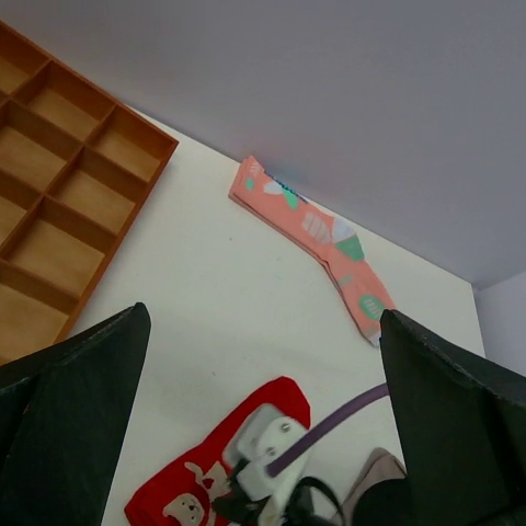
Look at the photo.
**Question:** From the wrist camera's view, if the gripper slides right, is it moving away from or toward the red sock @ (178,495)?
**Answer:** Away from.

**Question:** Would turning the camera left swing it away from or toward the brown wooden tray @ (46,169)?
**Answer:** Toward.

